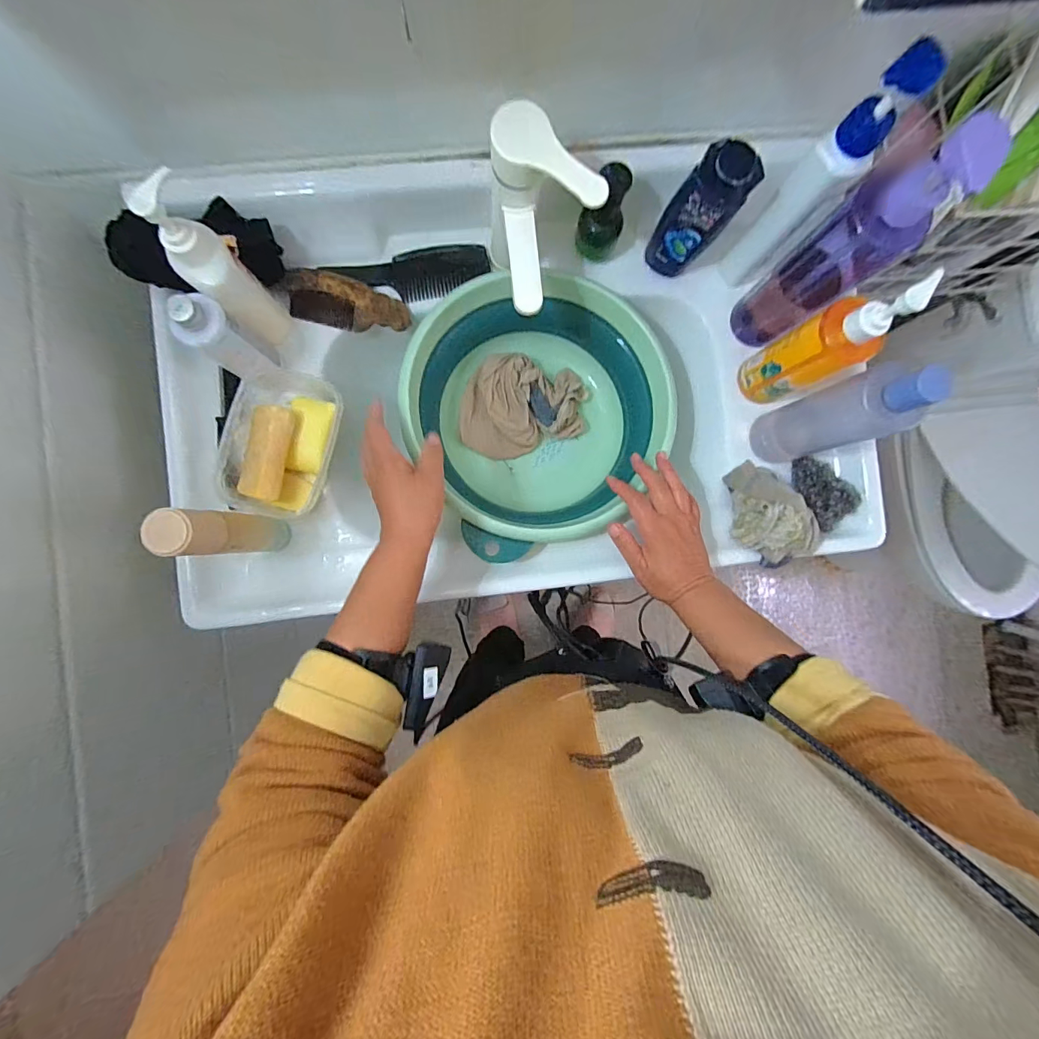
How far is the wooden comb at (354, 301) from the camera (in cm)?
52.5
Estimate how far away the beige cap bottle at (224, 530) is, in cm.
41.5
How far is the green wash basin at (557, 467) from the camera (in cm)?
54.5
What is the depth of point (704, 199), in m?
0.45
